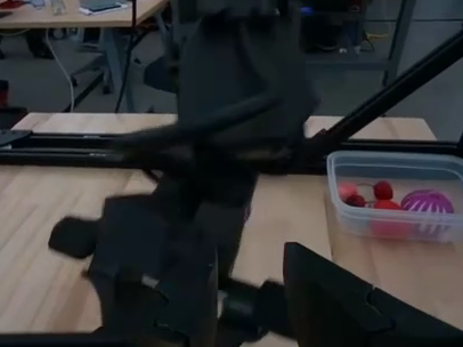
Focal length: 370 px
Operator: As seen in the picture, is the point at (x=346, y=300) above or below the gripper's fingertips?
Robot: below
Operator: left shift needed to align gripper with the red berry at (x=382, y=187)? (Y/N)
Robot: N
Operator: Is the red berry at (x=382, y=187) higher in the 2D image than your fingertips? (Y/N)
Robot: Y
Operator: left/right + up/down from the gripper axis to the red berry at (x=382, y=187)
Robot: right: 19.9 centimeters, down: 9.3 centimeters
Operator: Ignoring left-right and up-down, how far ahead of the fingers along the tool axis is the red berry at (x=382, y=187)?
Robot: roughly 34.7 centimeters
